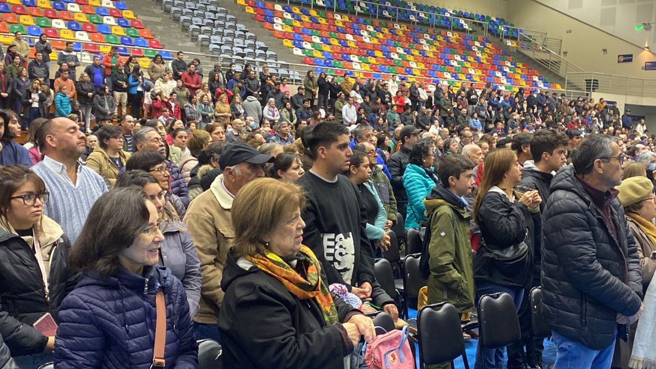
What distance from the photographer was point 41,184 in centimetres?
278

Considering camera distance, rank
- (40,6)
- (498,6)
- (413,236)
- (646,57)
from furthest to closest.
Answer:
(498,6) → (646,57) → (40,6) → (413,236)

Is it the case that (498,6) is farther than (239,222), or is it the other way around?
(498,6)

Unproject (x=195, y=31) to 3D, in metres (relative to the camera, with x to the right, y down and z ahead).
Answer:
(-3.58, -4.14, 17.41)

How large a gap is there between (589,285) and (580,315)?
158 millimetres

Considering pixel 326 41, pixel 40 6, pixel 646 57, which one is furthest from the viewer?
pixel 646 57

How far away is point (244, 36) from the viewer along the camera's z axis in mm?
18061

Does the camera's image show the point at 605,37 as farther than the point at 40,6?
Yes

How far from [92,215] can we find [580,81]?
2652cm

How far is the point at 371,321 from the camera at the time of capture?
213cm

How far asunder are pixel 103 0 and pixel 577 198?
1645 cm

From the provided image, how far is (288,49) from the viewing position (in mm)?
19041

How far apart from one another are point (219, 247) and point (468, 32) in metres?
24.5

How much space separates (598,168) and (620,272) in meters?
0.50

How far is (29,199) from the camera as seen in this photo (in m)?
2.70

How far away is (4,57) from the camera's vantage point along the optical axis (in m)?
12.1

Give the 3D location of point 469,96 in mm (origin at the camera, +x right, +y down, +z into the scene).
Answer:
(4264, -2655, 18645)

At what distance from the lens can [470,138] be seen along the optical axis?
11.2 meters

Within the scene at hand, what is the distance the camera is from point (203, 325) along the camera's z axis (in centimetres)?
316

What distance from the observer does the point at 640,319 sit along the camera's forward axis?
303cm

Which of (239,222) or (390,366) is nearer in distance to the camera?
(239,222)

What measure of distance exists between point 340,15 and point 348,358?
2144 cm

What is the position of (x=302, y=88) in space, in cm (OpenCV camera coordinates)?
(-64, -245, 1627)
